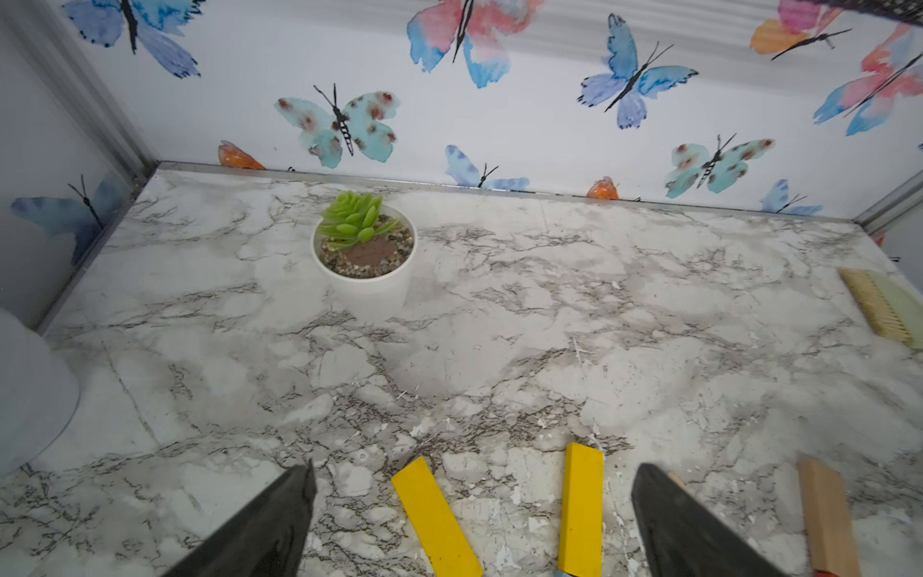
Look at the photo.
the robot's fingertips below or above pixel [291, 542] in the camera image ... above
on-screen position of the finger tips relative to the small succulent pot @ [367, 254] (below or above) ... below
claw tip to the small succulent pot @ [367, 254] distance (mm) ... 220
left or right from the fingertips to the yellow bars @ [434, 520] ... left
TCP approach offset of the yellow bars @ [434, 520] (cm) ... 9
